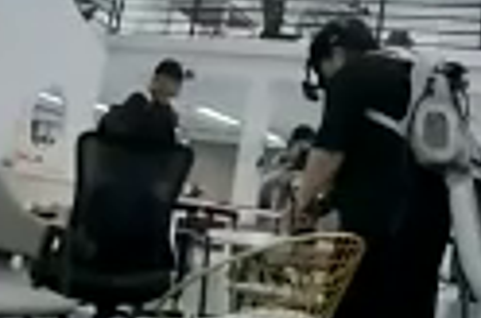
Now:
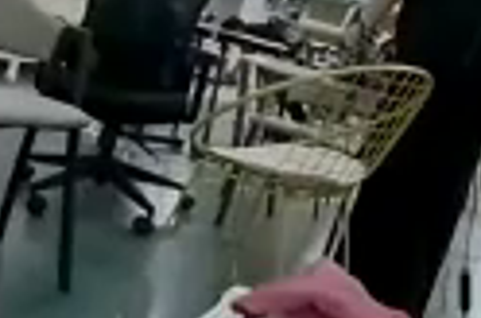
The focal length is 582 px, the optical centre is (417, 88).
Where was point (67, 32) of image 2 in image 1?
[52, 229]
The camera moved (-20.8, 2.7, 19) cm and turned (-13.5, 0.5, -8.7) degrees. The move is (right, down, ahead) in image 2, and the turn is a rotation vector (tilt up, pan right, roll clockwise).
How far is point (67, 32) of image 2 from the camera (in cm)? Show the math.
Match in image 1: (52, 229)
Lens distortion: too large to triangulate
Depth by eye ≈ 133.4 cm
